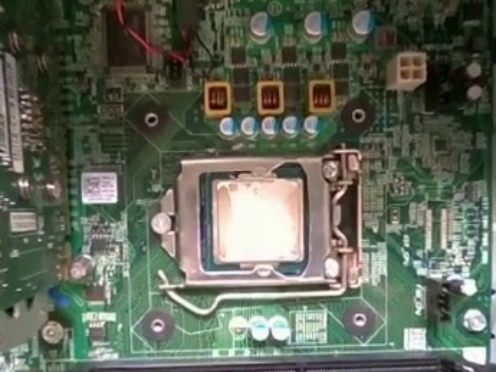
narrower than 2 inches, the square processor socket at <256, 211>?
yes
Can you measure the green motherboard at <196, 135> to the square processor socket at <256, 211> in inches? Digits only.
1.4
